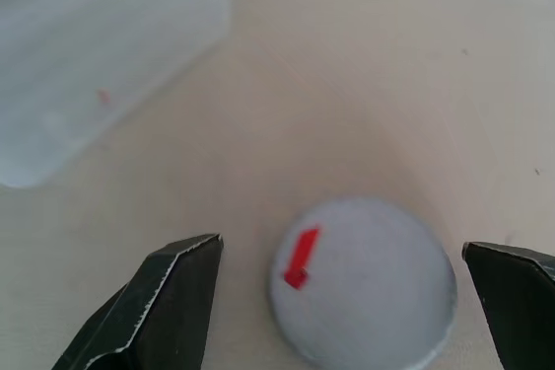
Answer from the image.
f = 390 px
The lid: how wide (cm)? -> About 5.0 centimeters
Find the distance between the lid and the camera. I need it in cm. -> About 10.0 centimeters
